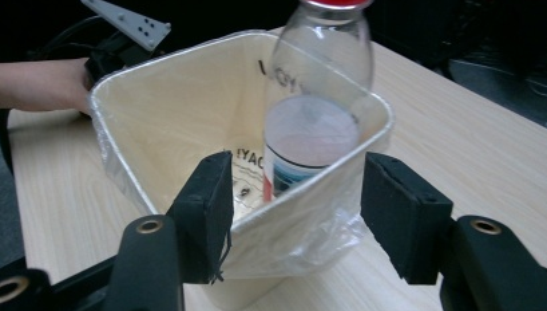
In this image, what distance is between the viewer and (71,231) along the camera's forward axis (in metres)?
0.279

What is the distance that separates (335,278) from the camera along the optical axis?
10.00 inches

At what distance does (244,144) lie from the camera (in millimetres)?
331

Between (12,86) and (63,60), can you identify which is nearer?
(12,86)

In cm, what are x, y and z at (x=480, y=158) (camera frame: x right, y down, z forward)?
(25.5, 0.4, 35.5)

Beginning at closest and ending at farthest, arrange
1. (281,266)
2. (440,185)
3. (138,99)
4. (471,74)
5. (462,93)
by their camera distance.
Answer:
1. (281,266)
2. (138,99)
3. (440,185)
4. (462,93)
5. (471,74)

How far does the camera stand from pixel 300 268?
0.582 feet

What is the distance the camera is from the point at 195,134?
0.284m

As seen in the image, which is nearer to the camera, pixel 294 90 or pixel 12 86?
pixel 294 90

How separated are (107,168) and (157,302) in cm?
13.3

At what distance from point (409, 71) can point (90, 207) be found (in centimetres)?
50.0

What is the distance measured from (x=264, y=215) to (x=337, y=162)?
4.9 centimetres

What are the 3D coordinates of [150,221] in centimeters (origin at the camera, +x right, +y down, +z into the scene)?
(-2.9, 1.5, 6.8)

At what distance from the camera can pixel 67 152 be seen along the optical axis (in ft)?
1.142

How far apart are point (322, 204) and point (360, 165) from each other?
0.033 meters

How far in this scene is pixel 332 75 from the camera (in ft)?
0.444

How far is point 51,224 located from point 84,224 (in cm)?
3.2

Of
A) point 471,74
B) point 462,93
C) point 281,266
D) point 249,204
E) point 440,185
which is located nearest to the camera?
point 281,266

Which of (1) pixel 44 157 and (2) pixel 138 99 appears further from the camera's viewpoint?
(1) pixel 44 157

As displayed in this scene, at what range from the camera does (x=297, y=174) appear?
175mm

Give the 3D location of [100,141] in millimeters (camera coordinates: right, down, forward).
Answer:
(-97, -8, 163)

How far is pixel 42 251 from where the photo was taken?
0.869ft

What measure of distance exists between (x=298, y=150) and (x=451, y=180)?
0.255 metres
